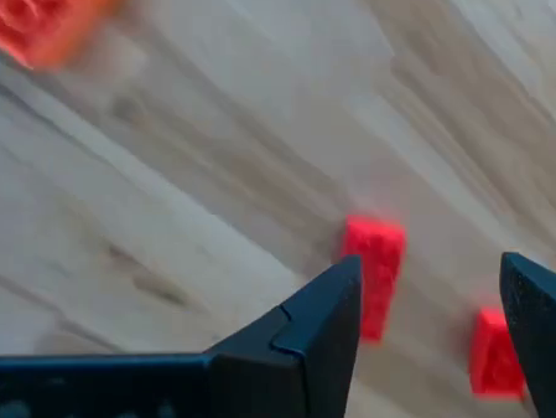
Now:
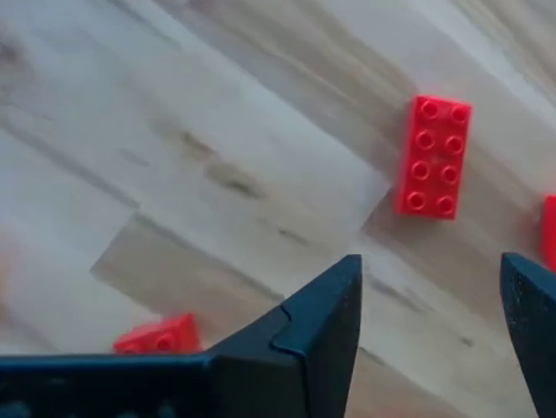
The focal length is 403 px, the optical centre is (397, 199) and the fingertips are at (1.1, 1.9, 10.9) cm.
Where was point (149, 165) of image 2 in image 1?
[70, 273]
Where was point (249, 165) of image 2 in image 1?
[178, 277]
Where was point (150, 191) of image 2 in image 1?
[72, 297]
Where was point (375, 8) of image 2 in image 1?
[317, 123]
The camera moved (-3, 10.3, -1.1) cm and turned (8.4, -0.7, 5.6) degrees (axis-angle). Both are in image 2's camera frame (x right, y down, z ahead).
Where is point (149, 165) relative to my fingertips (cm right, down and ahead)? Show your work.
Same point in image 1: (70, 273)
Lens distortion: small
With the camera's turn undone = (70, 273) rotated by (-8.4, 0.7, -5.6) degrees = (76, 368)
Shift in y = 368 − 165 = 203 px
Pixels from centre = 368 − 199 = 169 px
Depth = (focal length × move down − pixels from centre × move ahead) / shift = (403 × 10.3 − 169 × (-1.1)) / 203 = (4150.9 − (-185.9)) / 203 = 4336.8 / 203 = 21.4 cm
Right of the camera = (x − centre x) × depth / focal length = (149 − 397) × 21.4 / 403 = -13.2 cm
Down from the camera = (y − centre y) × depth / focal length = (165 − 199) × 21.4 / 403 = -1.8 cm
Offset = (right, down, depth) − fingertips = (-13.2, -1.8, 21.4) − (1.1, 1.9, 10.9) = (-14.3, -3.7, 10.5) cm
Would the fingertips close on that exact spot? no
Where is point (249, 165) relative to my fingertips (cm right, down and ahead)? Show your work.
Same point in image 1: (178, 277)
Lens distortion: small
With the camera's turn undone = (178, 277) rotated by (-8.4, 0.7, -5.6) degrees = (187, 362)
Shift in y = 362 − 165 = 197 px
Pixels from centre = 362 − 199 = 163 px
Depth = (focal length × move down − pixels from centre × move ahead) / shift = (403 × 10.3 − 163 × (-1.1)) / 197 = (4150.9 − (-179.3)) / 197 = 4330.2 / 197 = 22.0 cm
Right of the camera = (x − centre x) × depth / focal length = (249 − 397) × 22.0 / 403 = -8.1 cm
Down from the camera = (y − centre y) × depth / focal length = (165 − 199) × 22.0 / 403 = -1.9 cm
Offset = (right, down, depth) − fingertips = (-8.1, -1.9, 22.0) − (1.1, 1.9, 10.9) = (-9.2, -3.8, 11.1) cm
Would the fingertips close on that exact spot? no
